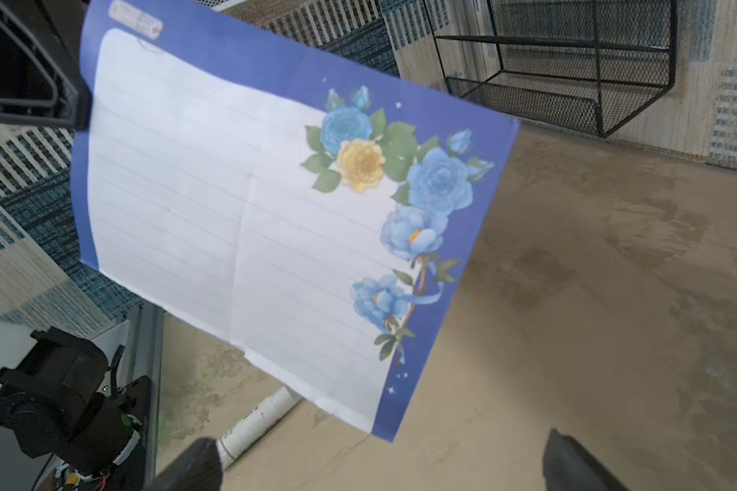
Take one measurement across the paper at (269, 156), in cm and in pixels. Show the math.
Real size ≈ 11.8 cm
Endpoints: (204, 330), (310, 48)
Size in pixels = √((310 − 204)² + (330 − 48)²) = 301 px
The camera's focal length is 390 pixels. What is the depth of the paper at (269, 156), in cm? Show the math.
Depth = focal length × real size / size in pixels = 390 × 11.8 / 301 = 15.3 cm
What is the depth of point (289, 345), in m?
0.16
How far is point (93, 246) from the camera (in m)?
0.18
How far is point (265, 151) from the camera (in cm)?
14.1
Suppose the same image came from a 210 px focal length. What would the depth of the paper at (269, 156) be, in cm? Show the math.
Depth = focal length × real size / size in pixels = 210 × 11.8 / 301 = 8.2 cm
